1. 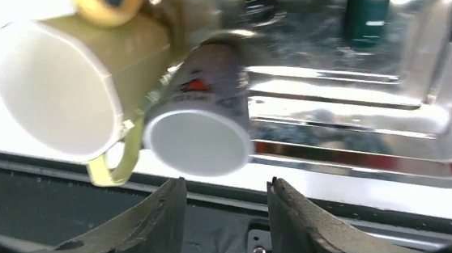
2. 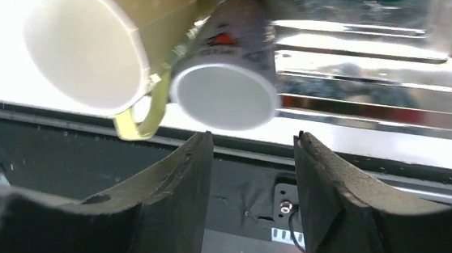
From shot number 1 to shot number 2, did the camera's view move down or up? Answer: down
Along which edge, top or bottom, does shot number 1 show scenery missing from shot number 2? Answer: top
